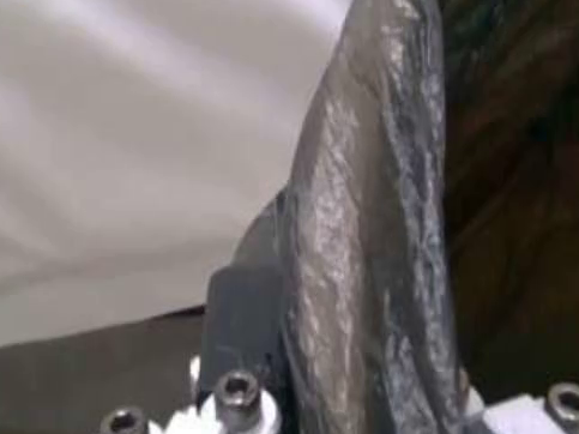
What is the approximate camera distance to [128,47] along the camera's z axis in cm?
24.7

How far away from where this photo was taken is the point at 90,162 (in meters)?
0.27

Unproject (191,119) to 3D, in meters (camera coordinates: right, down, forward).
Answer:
(-0.045, -0.033, 0.269)

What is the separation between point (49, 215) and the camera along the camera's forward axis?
27.9 cm

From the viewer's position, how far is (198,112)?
0.27 metres

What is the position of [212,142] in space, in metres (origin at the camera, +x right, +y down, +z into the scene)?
(-0.036, -0.026, 0.277)

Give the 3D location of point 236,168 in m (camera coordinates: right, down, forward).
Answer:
(-0.026, -0.018, 0.288)

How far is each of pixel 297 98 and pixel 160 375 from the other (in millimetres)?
288

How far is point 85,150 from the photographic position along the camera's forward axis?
26.5cm

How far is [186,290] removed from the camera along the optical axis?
340 millimetres

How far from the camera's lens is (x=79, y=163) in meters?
0.27

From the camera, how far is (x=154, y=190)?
0.933ft

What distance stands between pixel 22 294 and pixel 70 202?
0.07 metres

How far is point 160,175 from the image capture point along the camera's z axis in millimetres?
281

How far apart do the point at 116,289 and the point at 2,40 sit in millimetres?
128
